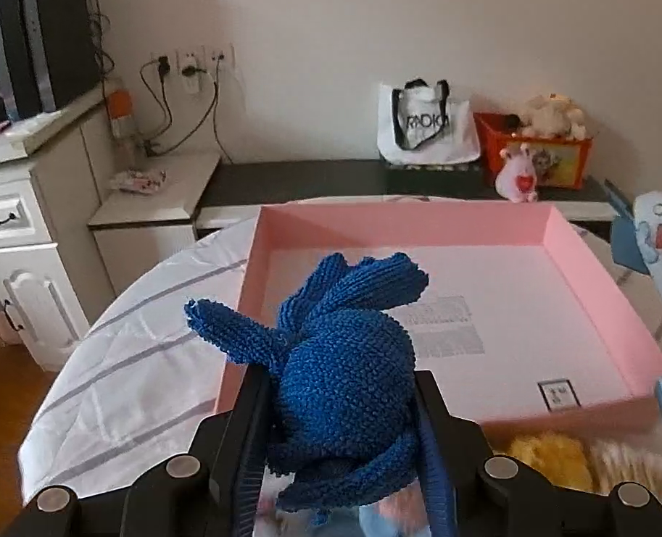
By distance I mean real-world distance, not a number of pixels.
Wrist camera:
pixel (x=531, y=52) / pixel (x=135, y=104) distance	1329 mm
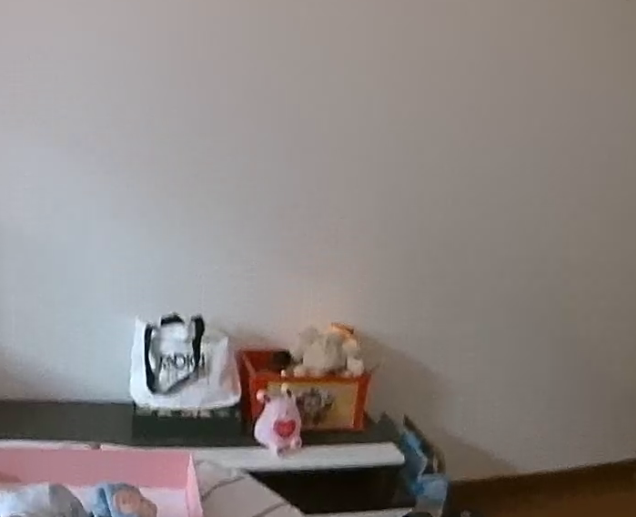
pixel (x=241, y=40) / pixel (x=355, y=89) distance	359 mm
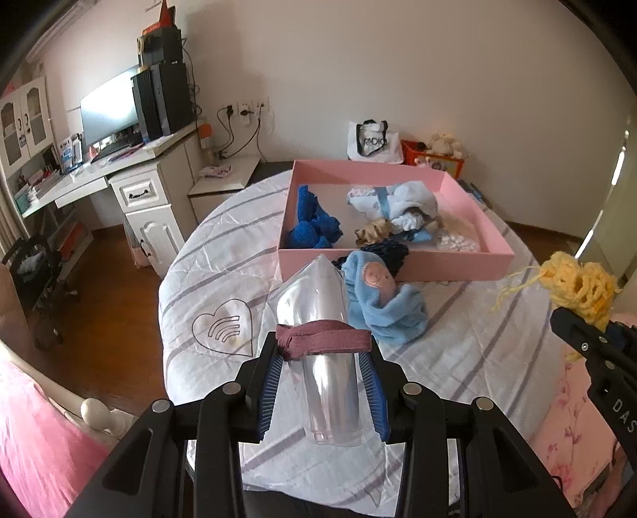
pixel (x=518, y=229) / pixel (x=378, y=147) distance	1617 mm
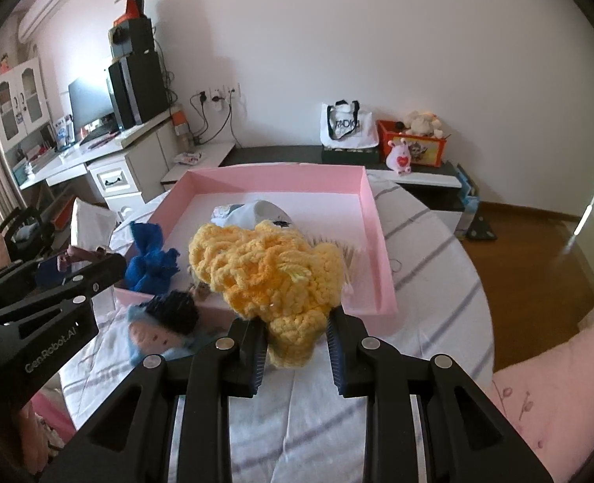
pixel (x=241, y=147) / pixel (x=333, y=251) distance	1400 mm
